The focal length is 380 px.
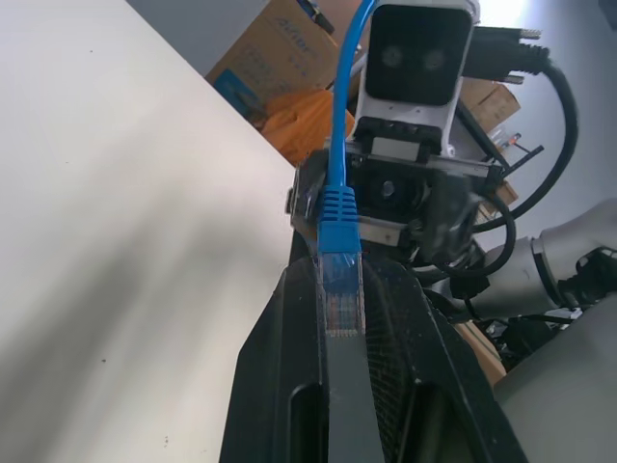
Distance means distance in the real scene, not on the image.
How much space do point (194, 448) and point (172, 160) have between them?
278 millimetres

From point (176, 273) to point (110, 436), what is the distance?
129 millimetres

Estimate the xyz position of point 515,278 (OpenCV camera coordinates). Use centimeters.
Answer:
(17.1, 3.8, 31.3)

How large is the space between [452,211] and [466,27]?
0.071 metres

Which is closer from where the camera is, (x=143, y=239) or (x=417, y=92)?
(x=417, y=92)

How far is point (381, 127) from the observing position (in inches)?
6.70

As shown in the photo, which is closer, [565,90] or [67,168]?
[565,90]

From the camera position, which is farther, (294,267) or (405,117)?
(405,117)

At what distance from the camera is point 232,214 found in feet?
1.371

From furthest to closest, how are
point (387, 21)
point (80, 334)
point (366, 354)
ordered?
point (80, 334) → point (387, 21) → point (366, 354)

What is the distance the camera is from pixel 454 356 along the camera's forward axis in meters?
0.063

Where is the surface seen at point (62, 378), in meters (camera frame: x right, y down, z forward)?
(-0.120, 0.071, 0.183)

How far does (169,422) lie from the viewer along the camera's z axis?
0.687 feet

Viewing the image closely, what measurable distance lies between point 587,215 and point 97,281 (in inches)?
14.19

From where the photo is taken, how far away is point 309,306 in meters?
0.074

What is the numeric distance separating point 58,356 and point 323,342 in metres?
0.181

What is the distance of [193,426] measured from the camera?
0.709 ft

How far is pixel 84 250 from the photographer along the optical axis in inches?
9.43

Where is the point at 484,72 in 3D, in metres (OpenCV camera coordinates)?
(0.081, -0.074, 0.173)

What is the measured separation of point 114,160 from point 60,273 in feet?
0.444

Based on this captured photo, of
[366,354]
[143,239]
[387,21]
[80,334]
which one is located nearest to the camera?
[366,354]

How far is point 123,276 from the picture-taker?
0.823ft

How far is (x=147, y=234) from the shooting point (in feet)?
0.967
